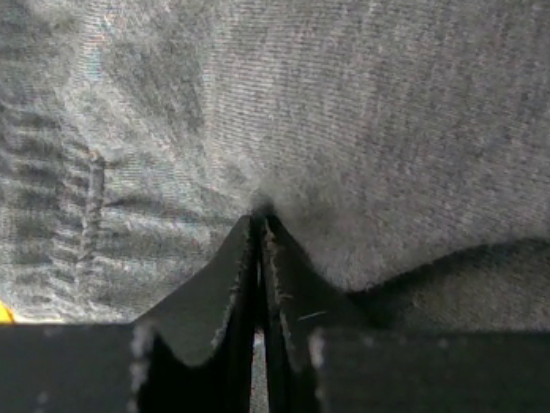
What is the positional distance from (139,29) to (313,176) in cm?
5.1

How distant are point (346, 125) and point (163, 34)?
4.9 cm

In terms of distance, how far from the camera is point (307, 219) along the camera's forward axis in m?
0.122

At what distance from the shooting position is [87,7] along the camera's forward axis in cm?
13.5

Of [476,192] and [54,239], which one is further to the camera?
[54,239]

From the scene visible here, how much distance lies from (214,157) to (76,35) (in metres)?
0.049

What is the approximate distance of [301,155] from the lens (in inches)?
4.43

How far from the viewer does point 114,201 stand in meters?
0.165

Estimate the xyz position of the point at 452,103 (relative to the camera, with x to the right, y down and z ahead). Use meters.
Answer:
(0.027, -0.016, 0.093)

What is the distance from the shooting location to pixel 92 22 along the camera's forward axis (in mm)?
136

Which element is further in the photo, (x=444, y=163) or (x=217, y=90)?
(x=217, y=90)

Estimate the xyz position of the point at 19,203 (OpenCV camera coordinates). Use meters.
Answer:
(-0.073, -0.001, 0.172)

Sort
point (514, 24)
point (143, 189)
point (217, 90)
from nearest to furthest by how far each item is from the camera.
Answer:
point (514, 24) → point (217, 90) → point (143, 189)

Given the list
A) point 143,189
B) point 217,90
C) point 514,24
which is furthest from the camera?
point 143,189

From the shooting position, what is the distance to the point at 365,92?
0.100 meters

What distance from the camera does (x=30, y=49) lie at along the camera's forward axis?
160mm

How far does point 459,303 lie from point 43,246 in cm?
11.7

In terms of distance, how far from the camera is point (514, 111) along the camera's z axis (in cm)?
9.0

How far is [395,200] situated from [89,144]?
0.095 m

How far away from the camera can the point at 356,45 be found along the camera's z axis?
3.92 inches

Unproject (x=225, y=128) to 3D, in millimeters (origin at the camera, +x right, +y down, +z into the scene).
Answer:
(-11, -16, 123)

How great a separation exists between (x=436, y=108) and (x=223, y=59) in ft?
0.146

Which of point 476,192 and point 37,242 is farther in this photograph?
point 37,242
